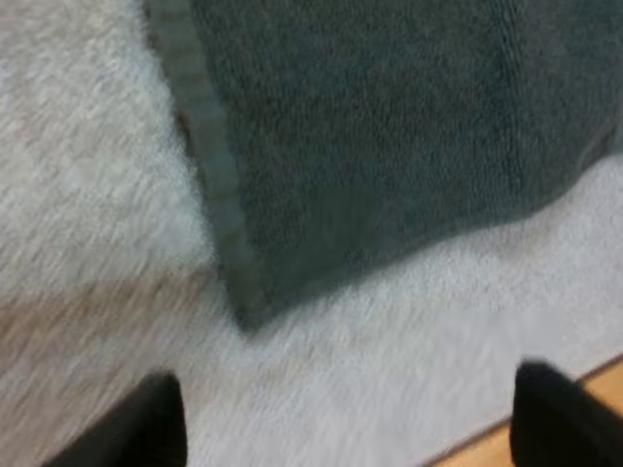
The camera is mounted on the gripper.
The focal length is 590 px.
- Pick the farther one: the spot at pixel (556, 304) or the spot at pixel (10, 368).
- The spot at pixel (556, 304)
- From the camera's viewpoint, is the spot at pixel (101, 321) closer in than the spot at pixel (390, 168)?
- Yes
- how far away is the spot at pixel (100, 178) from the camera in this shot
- 15.2 cm
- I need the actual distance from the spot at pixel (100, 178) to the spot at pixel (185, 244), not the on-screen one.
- 2.8 cm
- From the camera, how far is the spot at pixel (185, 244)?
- 16.6 cm
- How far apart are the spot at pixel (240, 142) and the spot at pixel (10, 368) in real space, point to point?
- 8.4 cm
